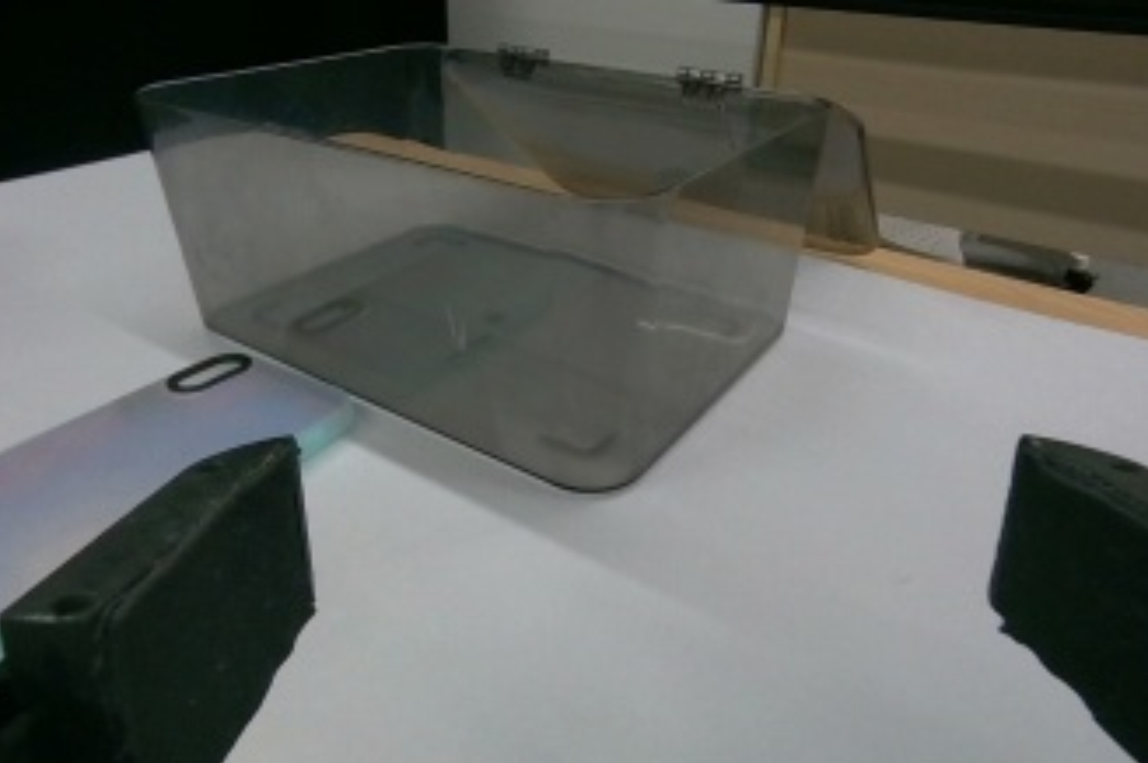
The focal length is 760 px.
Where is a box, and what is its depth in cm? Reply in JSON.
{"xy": [491, 253], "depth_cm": 21.8}
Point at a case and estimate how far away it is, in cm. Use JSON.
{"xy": [68, 502], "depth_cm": 24.0}
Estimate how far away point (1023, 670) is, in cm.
19.5
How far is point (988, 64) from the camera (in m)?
1.186
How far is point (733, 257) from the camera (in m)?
0.253
